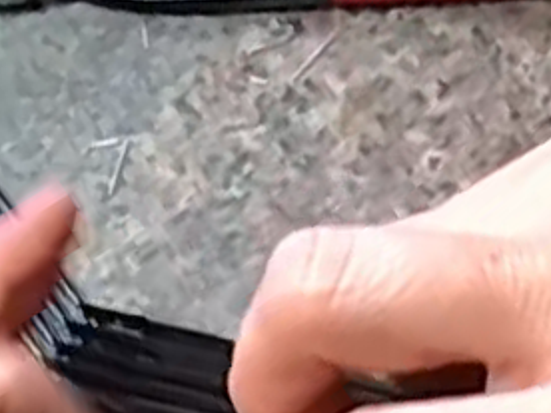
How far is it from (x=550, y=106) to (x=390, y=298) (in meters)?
0.162

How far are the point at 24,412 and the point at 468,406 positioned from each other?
7.7 centimetres

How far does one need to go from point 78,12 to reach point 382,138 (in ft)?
0.289

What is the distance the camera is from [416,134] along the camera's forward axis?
0.311 metres

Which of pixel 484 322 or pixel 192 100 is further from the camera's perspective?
pixel 192 100

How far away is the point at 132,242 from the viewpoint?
1.001 feet

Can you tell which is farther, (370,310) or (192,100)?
(192,100)

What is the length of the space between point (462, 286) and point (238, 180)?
151mm

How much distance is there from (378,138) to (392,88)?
0.015m

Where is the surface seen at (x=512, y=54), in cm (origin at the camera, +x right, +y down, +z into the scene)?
(6.1, -3.9, 31.8)

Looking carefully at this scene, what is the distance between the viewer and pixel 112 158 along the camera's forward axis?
0.314 meters

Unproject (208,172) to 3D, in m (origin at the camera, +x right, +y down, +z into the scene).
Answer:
(-0.017, -0.008, 0.311)

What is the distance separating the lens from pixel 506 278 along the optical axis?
0.537 feet

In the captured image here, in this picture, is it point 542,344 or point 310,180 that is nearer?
point 542,344

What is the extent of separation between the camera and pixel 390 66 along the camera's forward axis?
319mm

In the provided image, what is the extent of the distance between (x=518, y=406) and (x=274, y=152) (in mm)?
161

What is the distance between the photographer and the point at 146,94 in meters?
0.320

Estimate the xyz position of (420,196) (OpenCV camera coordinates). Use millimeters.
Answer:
(36, -2, 304)

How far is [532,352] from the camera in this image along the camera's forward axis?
164 millimetres

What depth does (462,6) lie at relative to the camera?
0.323m

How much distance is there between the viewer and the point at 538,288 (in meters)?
0.163
